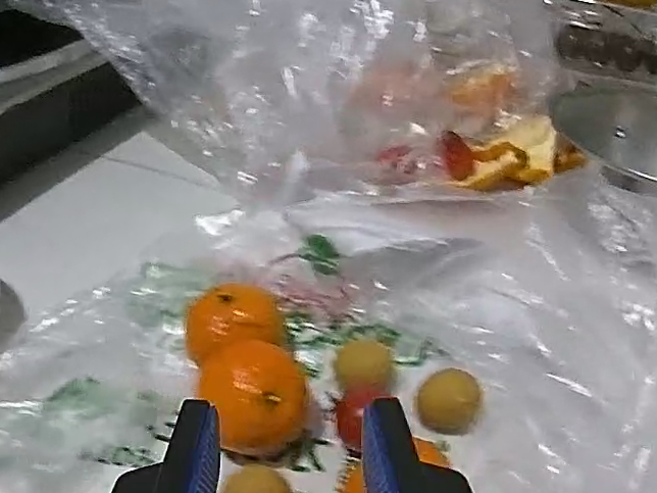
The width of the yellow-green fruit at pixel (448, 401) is 27 millimetres.
